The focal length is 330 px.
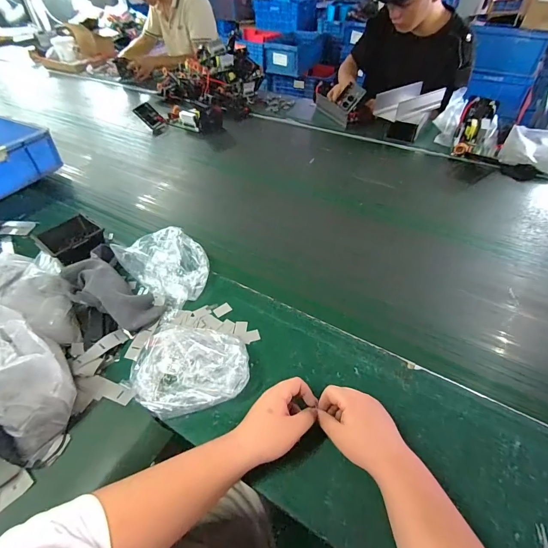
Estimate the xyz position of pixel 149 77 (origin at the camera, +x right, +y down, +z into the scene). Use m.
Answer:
(-0.651, -1.031, 1.752)

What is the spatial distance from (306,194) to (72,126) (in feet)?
3.292

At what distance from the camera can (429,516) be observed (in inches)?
13.95

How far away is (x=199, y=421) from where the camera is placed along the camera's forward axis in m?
0.506

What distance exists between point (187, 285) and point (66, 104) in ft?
7.050

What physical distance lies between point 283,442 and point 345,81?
1.288 metres

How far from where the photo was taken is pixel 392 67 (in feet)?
4.458

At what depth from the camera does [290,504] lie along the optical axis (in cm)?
43.5

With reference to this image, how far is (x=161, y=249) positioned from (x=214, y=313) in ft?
0.631

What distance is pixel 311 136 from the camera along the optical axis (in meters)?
1.291

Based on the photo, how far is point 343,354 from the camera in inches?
22.62

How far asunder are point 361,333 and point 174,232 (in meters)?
0.898

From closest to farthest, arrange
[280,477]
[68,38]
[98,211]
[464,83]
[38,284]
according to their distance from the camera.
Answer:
[280,477], [38,284], [98,211], [464,83], [68,38]

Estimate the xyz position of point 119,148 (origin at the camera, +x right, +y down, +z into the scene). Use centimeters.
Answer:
(-54.9, -44.5, 118.2)

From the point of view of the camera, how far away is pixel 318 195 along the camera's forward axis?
1360 mm

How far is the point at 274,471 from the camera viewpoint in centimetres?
45.5

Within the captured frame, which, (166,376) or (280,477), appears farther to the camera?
(166,376)

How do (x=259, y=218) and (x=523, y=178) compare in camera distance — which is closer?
(x=523, y=178)

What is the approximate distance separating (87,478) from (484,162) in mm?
1266

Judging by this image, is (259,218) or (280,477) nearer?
(280,477)

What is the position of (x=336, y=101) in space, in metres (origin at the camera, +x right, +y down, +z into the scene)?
(0.234, -0.651, 1.255)

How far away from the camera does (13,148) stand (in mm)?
918

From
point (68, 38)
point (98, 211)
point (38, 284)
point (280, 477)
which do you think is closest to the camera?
point (280, 477)
